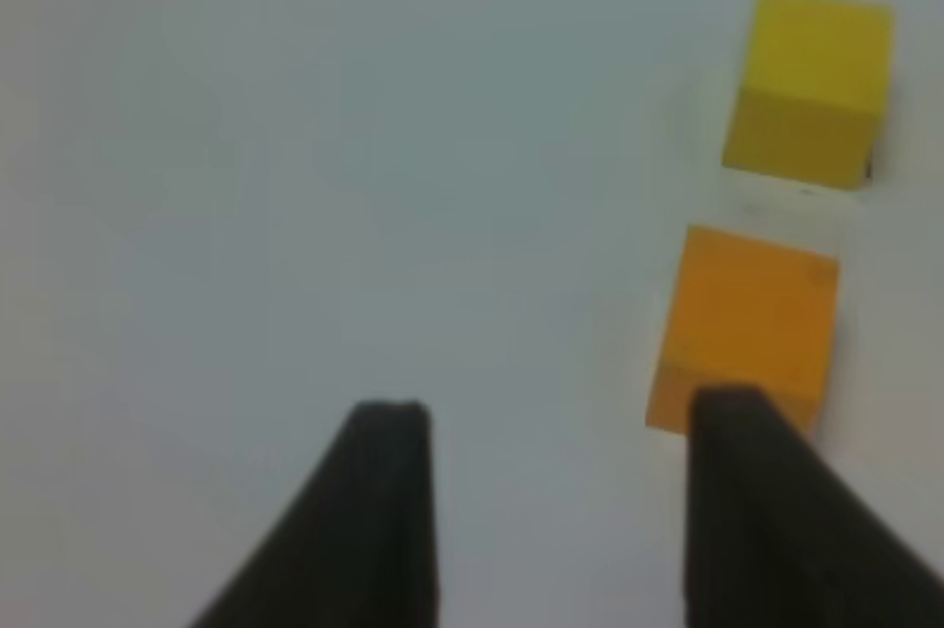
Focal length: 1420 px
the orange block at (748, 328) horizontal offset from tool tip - right: 0.061 m
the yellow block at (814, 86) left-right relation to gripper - right
